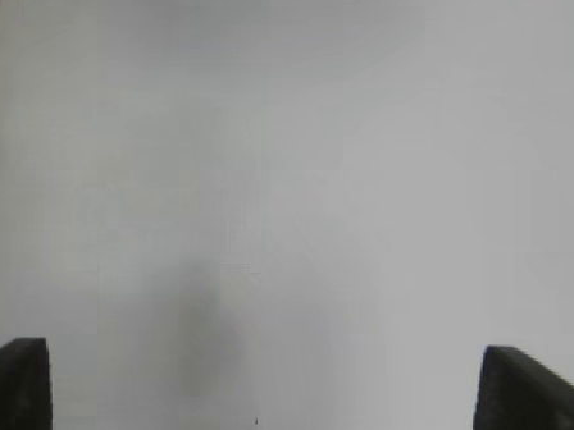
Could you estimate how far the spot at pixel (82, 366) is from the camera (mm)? 302 millimetres
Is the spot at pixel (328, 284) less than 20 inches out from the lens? Yes
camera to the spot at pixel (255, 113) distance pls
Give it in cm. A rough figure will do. 34 centimetres
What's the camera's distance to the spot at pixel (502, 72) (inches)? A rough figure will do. 14 inches
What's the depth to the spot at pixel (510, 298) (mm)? 316 millimetres
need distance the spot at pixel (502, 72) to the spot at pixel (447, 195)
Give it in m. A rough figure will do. 0.07 metres
